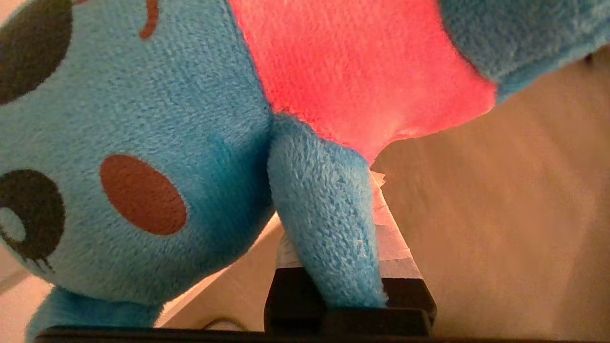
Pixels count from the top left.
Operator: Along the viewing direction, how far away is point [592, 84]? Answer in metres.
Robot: 1.555 m
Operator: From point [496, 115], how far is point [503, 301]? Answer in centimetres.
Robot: 71.8 cm
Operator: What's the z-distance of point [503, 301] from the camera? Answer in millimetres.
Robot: 901 mm
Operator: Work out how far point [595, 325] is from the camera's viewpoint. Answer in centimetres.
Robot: 95.9 cm
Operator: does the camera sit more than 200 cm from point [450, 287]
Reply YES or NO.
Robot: NO
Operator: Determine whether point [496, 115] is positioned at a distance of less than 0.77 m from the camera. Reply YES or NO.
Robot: NO
